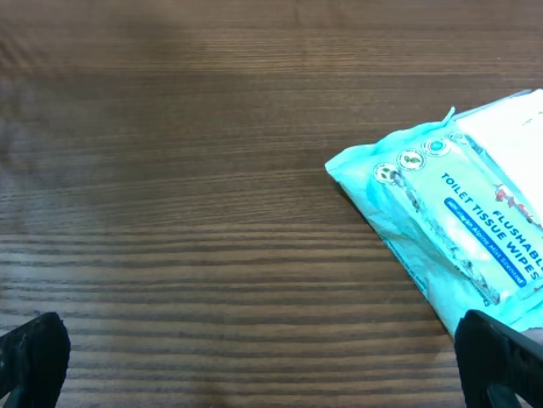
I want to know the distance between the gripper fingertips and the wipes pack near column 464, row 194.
141 millimeters
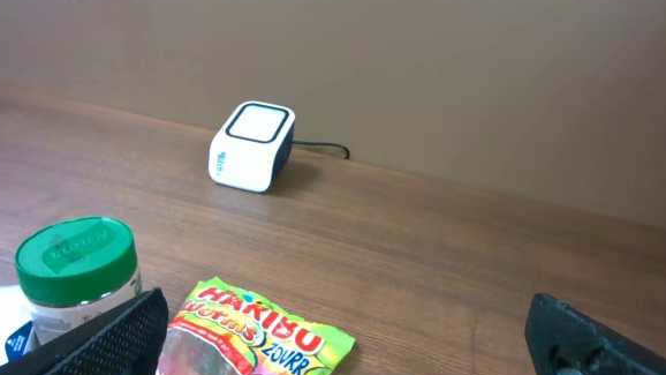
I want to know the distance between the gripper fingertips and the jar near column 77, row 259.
223 millimeters
